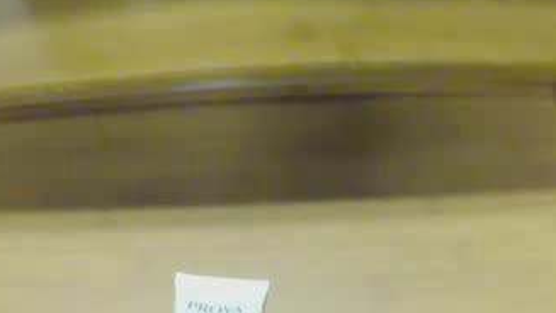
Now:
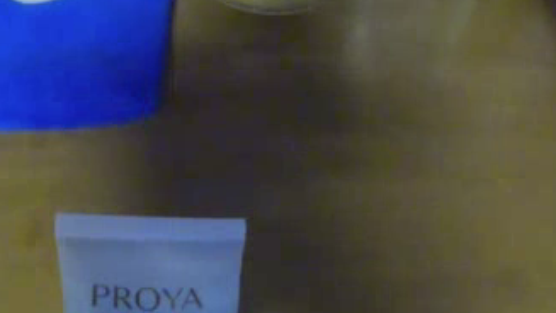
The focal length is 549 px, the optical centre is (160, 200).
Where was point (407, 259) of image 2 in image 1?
out of view
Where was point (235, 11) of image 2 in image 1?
out of view
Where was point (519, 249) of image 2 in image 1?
out of view
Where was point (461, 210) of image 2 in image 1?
out of view
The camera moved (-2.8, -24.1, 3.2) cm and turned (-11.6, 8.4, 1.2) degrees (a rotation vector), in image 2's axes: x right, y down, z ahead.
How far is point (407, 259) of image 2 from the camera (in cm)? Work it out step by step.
Same point in image 1: out of view, so can't triangulate
Estimated depth ≈ 21.6 cm
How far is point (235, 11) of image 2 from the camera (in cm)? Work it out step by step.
Same point in image 1: out of view, so can't triangulate
Estimated depth ≈ 29.4 cm
